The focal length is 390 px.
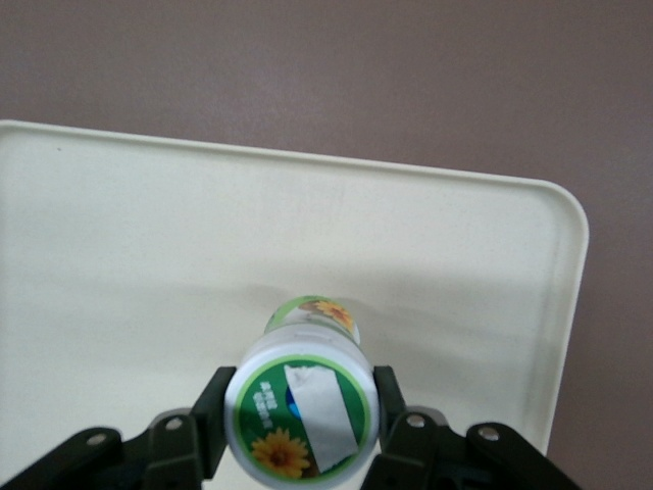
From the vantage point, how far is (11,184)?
251mm

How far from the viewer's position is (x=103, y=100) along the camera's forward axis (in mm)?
245

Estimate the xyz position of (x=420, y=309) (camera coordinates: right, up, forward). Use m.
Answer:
(0.057, -0.041, 0.251)

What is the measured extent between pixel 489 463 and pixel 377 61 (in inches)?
8.61

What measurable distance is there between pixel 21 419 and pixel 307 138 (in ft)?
0.898

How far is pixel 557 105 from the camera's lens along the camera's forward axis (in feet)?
0.776

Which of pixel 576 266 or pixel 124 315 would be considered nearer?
pixel 576 266

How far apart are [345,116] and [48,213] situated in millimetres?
201

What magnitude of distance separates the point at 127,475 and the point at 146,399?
193 millimetres

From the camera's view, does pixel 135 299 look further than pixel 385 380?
Yes

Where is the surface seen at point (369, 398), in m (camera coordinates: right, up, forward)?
(0.013, -0.051, 0.130)

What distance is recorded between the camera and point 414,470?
0.260 ft

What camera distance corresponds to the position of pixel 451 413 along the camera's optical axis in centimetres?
25.9

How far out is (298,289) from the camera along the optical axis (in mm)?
253

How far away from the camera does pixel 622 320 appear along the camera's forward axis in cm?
25.0

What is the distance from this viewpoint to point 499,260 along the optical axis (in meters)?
0.246

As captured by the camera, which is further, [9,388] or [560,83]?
[9,388]

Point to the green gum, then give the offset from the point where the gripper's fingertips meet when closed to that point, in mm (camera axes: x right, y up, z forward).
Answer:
(305, 410), offset (1, -1, -25)
